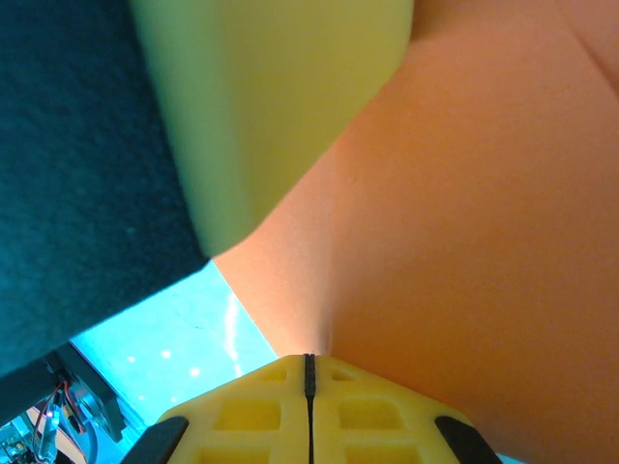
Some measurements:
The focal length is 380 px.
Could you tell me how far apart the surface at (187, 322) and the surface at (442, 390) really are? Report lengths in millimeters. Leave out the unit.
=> 98
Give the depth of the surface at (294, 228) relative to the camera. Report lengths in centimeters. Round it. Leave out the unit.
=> 8
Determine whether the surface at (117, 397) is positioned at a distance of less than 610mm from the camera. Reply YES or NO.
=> YES
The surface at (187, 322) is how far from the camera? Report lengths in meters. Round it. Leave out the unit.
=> 0.14
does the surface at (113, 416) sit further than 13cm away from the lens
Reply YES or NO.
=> YES
